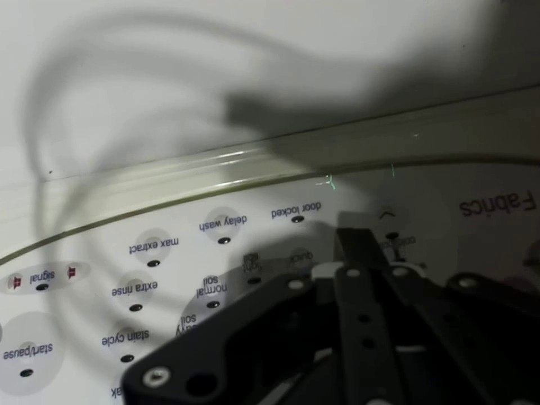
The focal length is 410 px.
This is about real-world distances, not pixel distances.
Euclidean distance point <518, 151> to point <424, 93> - 55 mm
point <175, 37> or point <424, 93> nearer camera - point <175, 37>
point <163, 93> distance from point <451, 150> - 148 mm
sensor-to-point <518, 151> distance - 205 mm
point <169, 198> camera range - 219 mm
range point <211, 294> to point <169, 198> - 57 mm
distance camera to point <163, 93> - 204 mm
